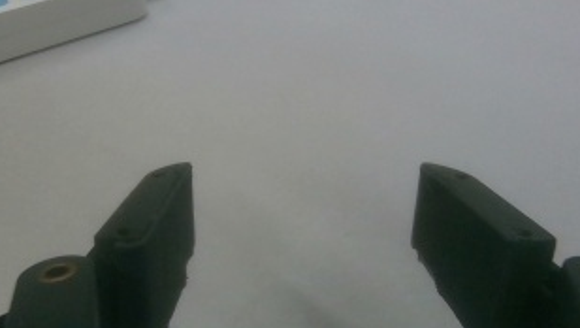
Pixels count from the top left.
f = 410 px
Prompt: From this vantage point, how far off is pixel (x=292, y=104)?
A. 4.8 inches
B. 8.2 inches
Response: B

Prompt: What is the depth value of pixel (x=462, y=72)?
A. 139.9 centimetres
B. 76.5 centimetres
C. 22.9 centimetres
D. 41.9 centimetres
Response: C

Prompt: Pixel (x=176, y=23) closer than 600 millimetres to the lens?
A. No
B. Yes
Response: B

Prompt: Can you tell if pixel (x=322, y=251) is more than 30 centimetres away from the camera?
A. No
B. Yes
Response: A

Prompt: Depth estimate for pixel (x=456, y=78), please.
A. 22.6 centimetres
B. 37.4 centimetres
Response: A

